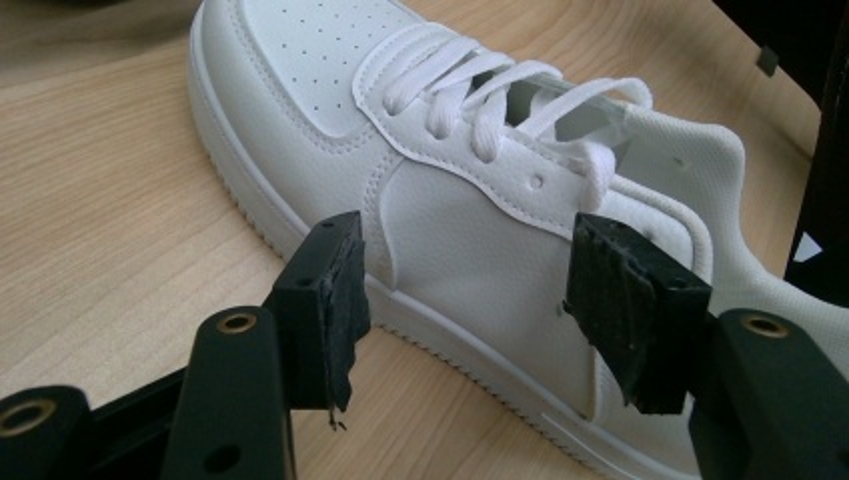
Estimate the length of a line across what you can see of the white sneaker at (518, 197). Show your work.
Actual size ≈ 10.7 cm
Edge pixels: (421, 342), (598, 80)
Size in the image = √((598 − 421)² + (342 − 80)²) = 316 px
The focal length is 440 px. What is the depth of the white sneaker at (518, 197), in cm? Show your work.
Distance from the camera = focal length × actual size / size in the image = 440 × 10.7 / 316 = 14.9 cm
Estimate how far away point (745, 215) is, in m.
0.310
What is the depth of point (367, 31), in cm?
14.9
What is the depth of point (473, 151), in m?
0.127
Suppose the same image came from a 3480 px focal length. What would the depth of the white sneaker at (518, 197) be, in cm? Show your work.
Distance from the camera = focal length × actual size / size in the image = 3480 × 10.7 / 316 = 117.8 cm
